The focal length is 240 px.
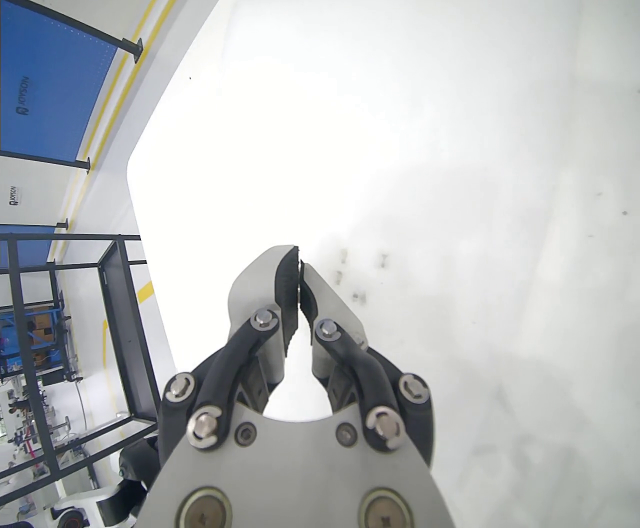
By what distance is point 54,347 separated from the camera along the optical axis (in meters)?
3.213

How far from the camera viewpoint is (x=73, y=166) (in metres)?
2.310

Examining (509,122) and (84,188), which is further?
(84,188)

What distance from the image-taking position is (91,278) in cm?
262.7

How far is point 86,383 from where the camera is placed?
124.22 inches

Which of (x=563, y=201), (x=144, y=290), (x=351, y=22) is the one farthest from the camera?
(x=144, y=290)

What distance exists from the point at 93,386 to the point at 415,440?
14.438 feet

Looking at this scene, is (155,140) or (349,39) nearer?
(349,39)

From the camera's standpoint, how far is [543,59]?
107 millimetres

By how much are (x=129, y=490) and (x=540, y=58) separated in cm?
243.5

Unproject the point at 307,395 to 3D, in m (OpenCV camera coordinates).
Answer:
(0.004, 0.113, 0.209)

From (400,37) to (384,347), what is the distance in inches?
8.20

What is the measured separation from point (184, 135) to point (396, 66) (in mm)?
259

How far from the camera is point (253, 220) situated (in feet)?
0.763

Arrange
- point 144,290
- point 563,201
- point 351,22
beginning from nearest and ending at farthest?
point 563,201 → point 351,22 → point 144,290

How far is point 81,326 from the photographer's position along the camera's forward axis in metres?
3.068

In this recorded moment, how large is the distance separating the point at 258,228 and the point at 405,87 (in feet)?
0.514

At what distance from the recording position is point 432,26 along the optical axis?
13.5 cm

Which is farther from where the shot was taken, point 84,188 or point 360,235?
point 84,188

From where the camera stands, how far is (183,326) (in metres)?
0.323

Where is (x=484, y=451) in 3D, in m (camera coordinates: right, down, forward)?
(0.111, 0.112, 0.135)

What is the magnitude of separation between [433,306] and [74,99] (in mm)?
2884

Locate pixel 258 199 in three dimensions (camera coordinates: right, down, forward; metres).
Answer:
(-0.042, -0.065, 0.228)
